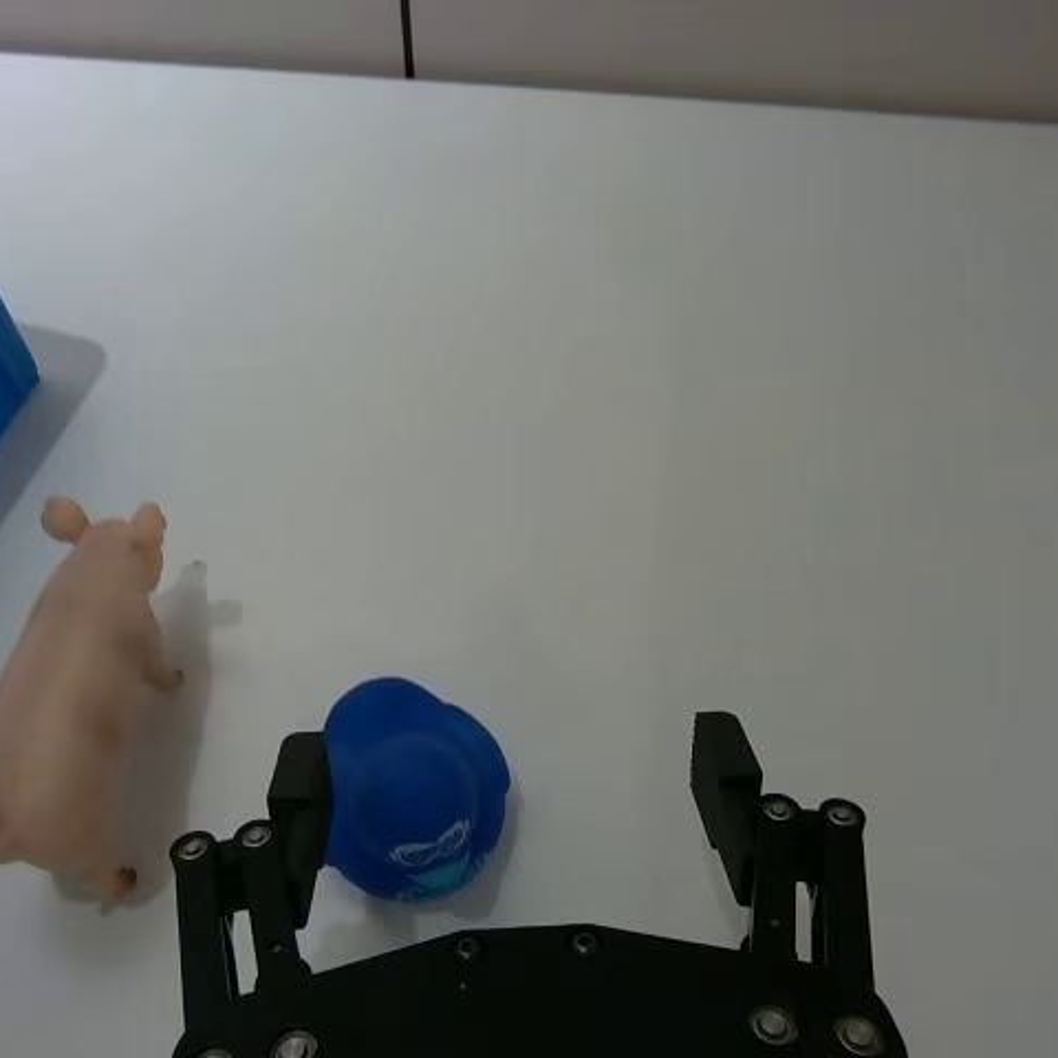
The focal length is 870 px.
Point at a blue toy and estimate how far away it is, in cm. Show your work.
Pixel: (417, 765)
Endpoints: (415, 683), (419, 899)
Apparent size = √((419 - 415)² + (899 - 683)²) = 216 px
Real size ≈ 4.6 cm
Distance = focal length · real size / apparent size = 870 · 4.6 / 216 = 18.5 cm
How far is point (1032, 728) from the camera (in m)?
0.224
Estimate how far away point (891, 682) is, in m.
0.233
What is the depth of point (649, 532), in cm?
26.4
